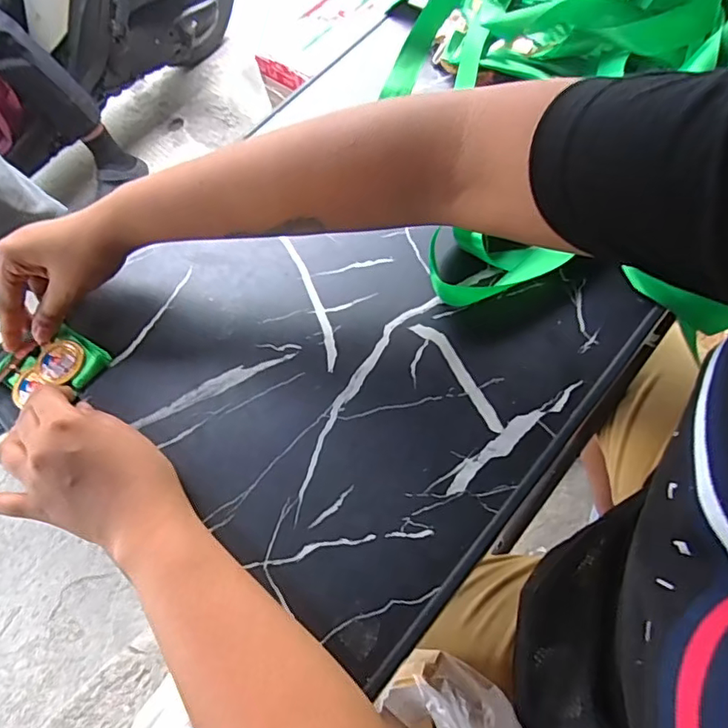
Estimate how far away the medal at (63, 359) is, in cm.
42.2
